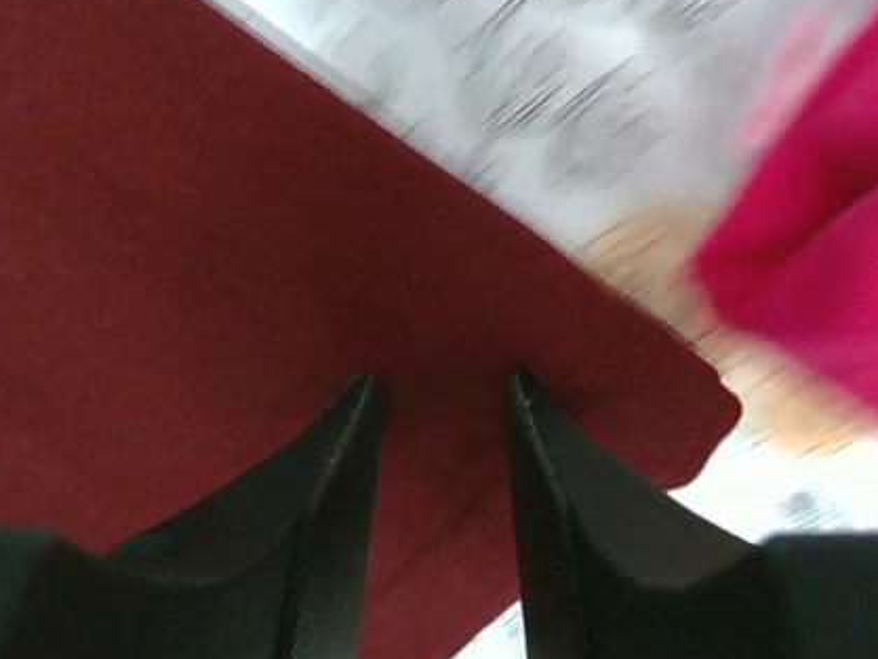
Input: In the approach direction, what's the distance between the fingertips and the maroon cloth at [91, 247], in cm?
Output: 1.5 centimeters
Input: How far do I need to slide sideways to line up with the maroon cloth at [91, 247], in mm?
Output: 61 millimeters to the left
